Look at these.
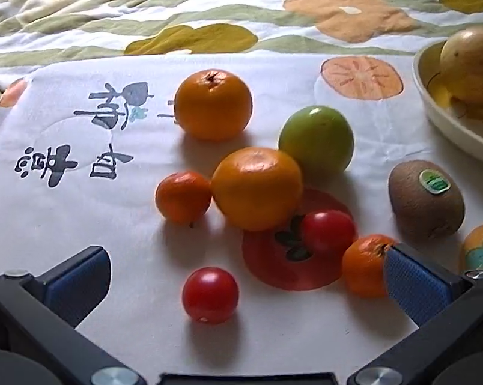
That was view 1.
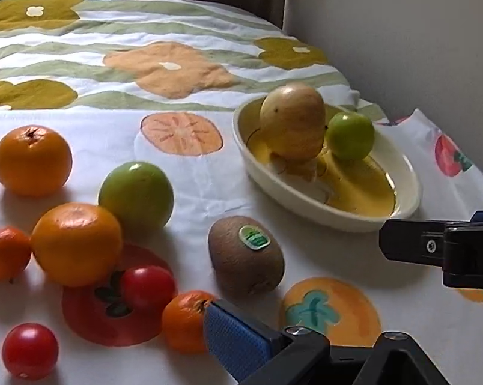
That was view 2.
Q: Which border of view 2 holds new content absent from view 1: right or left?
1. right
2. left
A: 1. right
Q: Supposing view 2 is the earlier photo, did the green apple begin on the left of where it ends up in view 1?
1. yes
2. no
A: 1. yes
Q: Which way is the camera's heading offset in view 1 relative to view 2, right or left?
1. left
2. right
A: 1. left
